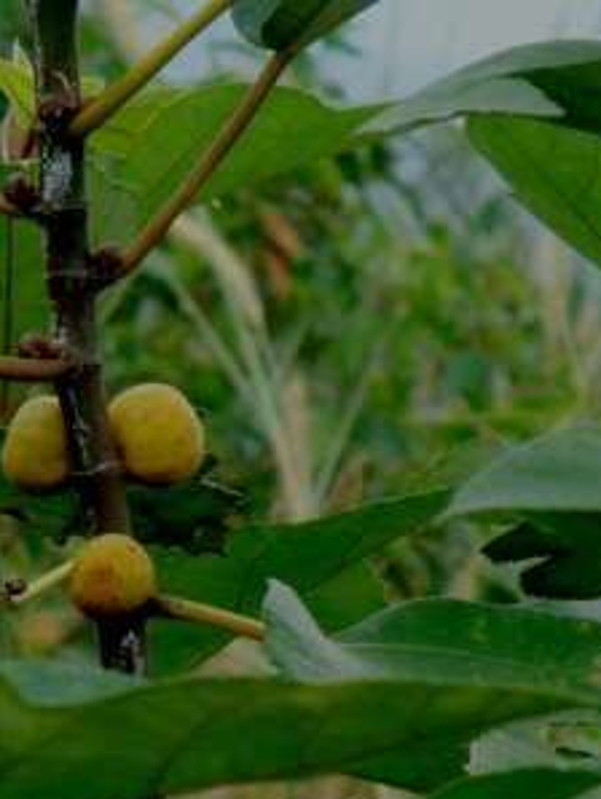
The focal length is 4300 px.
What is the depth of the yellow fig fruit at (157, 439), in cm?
83.2
